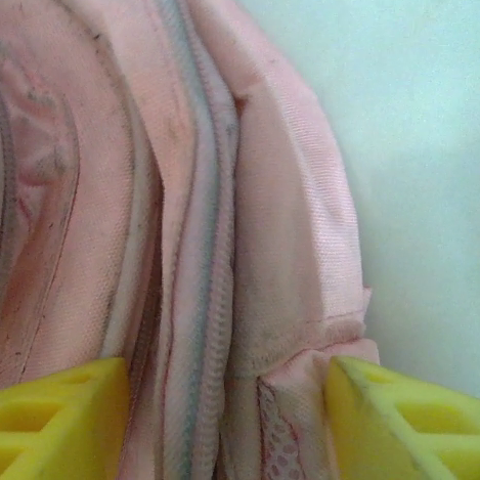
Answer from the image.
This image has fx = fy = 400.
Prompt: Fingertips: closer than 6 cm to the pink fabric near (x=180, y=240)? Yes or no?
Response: yes

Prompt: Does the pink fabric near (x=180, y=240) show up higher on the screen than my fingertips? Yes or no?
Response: yes

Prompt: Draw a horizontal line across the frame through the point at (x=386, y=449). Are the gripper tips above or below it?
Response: above

